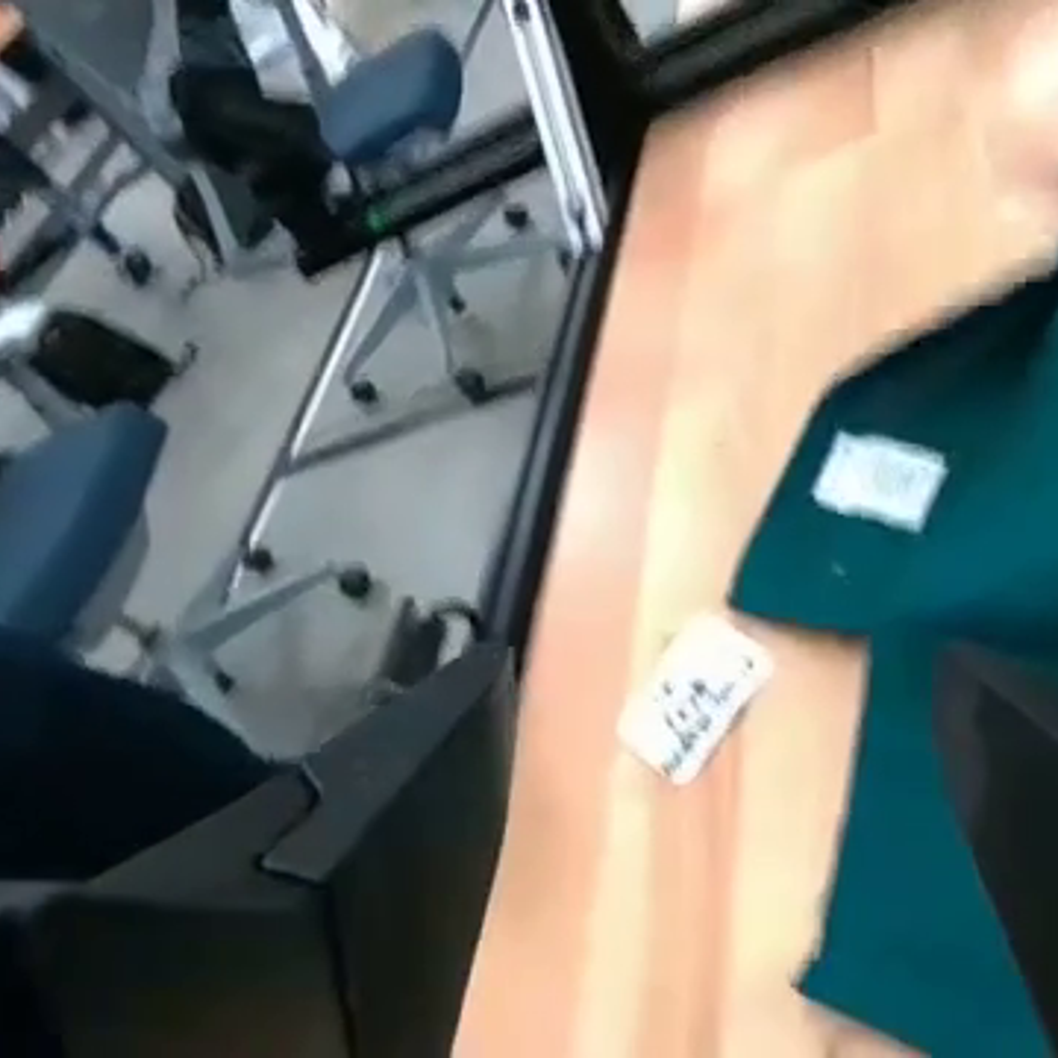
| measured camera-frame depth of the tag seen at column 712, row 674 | 31.1 centimeters |
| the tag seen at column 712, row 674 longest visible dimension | 5.1 centimeters |
